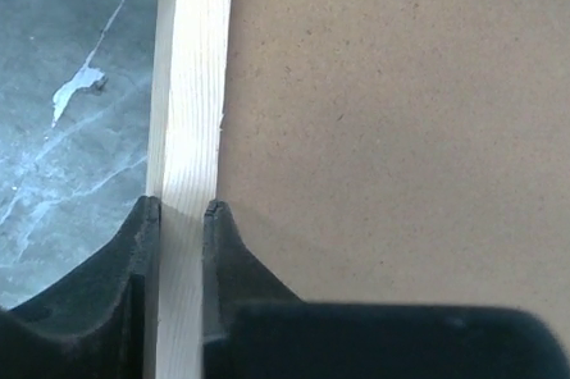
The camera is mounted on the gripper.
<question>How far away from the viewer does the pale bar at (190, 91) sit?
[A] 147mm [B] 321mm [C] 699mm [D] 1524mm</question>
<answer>[A] 147mm</answer>
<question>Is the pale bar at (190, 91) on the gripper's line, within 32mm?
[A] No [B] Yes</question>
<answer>[B] Yes</answer>
